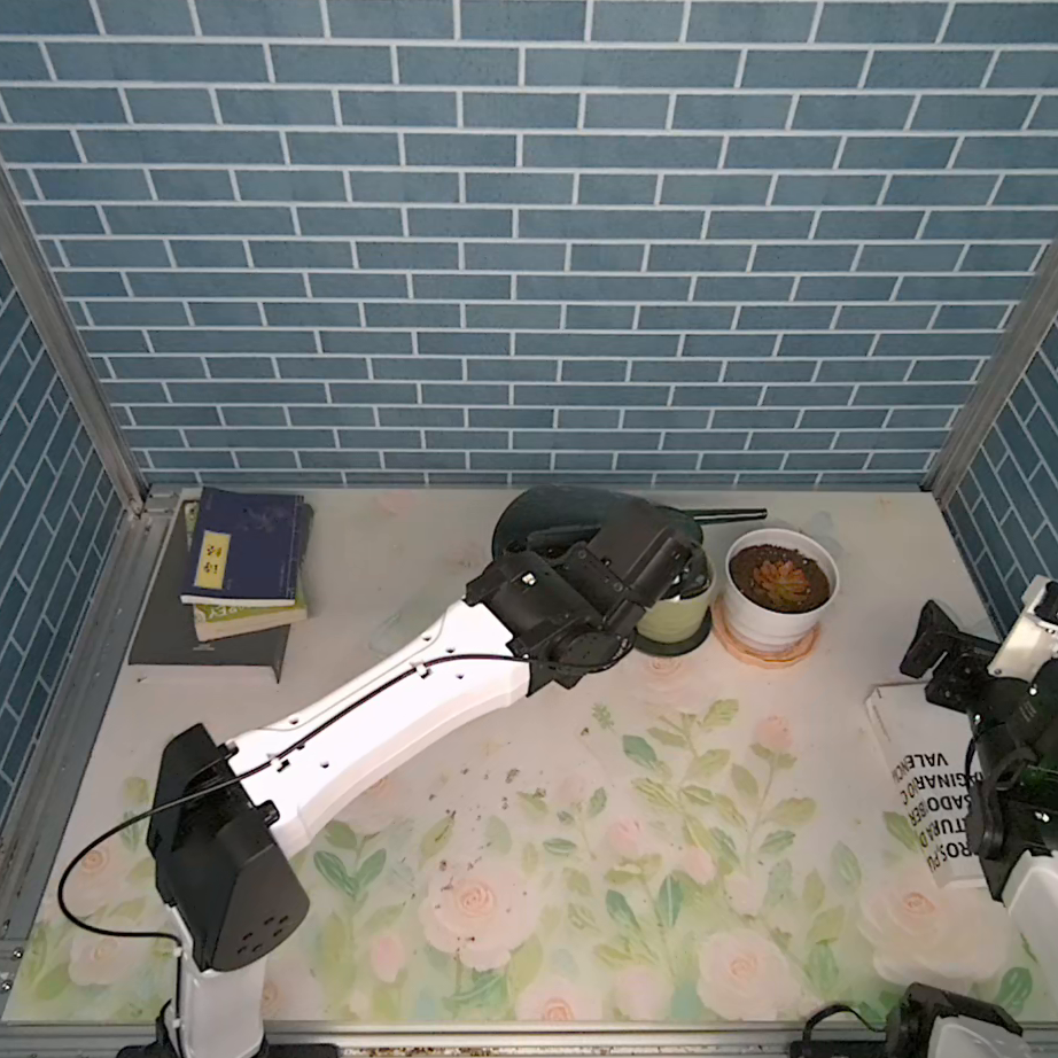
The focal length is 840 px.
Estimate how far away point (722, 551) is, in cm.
100.9
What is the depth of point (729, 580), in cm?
98.9
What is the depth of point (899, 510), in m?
1.234
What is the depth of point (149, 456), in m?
1.222
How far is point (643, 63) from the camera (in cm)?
82.6
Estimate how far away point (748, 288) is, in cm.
102.4
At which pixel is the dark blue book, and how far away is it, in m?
(230, 521), 1.087 m
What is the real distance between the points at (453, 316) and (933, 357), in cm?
62.8
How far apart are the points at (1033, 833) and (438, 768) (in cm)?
57.8
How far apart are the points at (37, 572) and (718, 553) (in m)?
0.825
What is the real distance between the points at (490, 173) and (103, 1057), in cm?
95.3
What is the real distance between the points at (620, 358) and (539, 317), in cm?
12.7
